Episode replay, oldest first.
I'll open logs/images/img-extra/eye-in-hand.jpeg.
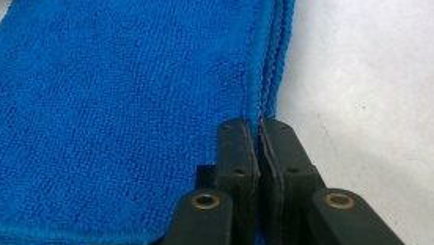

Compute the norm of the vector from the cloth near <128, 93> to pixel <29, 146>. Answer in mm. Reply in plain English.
Roughly 43 mm in a straight line.
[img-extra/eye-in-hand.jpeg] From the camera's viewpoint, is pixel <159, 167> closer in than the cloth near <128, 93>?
Yes
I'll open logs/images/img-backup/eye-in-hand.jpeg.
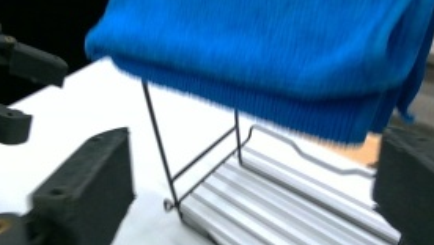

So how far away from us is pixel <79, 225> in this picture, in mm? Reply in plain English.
That's 67 mm.
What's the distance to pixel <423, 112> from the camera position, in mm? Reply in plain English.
Approximately 1384 mm.
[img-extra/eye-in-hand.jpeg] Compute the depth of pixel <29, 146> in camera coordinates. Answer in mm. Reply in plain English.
Roughly 132 mm from the viewpoint.
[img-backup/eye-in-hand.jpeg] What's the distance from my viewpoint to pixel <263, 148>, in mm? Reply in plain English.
I'd say 450 mm.
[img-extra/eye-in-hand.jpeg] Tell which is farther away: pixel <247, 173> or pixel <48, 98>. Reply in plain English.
Farther: pixel <48, 98>
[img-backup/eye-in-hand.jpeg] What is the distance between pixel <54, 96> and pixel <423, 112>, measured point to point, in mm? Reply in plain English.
Approximately 1378 mm.
